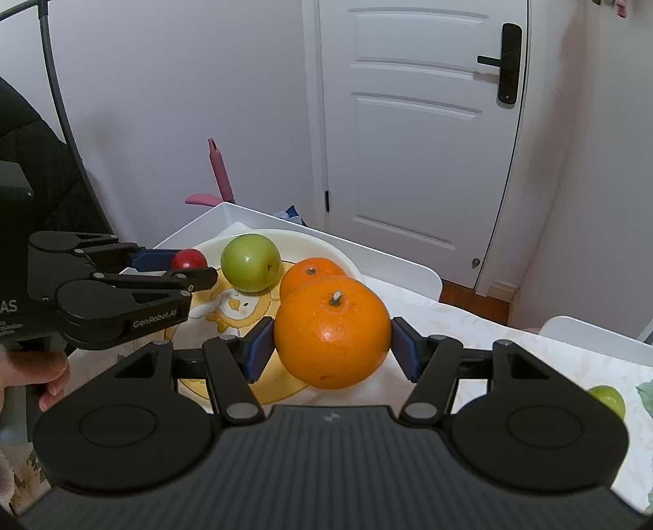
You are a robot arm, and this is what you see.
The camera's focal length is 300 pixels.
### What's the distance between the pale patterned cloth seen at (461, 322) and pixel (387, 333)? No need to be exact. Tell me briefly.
They're about 6 inches apart.

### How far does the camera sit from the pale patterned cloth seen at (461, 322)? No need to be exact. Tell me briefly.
Its depth is about 10 inches.

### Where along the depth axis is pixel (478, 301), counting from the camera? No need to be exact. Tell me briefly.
The depth is 48 inches.

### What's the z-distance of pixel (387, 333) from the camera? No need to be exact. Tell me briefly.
The depth is 5 inches.

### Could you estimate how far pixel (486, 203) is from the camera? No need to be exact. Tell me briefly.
40 inches from the camera.

